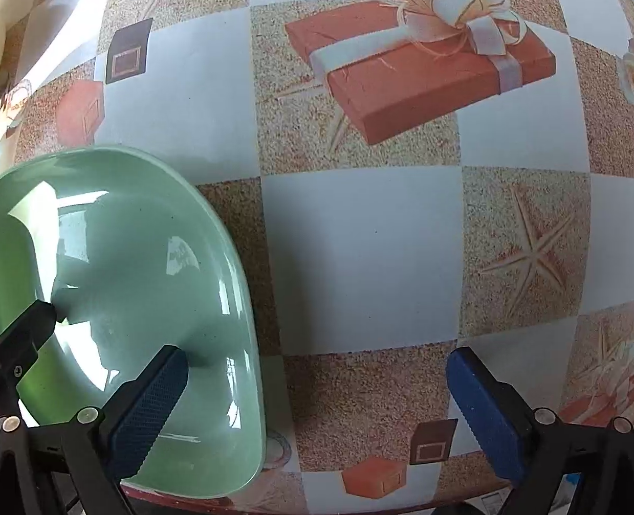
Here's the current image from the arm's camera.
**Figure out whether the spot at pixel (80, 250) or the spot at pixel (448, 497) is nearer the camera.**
The spot at pixel (80, 250).

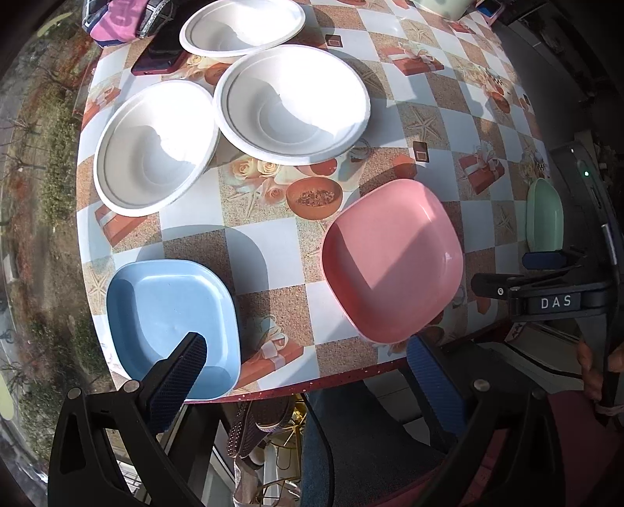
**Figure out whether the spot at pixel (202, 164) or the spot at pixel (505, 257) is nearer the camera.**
The spot at pixel (202, 164).

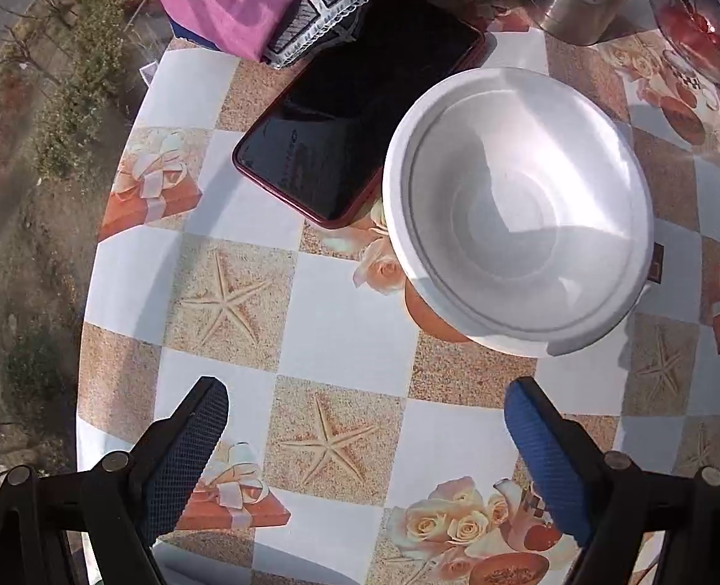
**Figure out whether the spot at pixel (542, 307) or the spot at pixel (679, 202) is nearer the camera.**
The spot at pixel (542, 307).

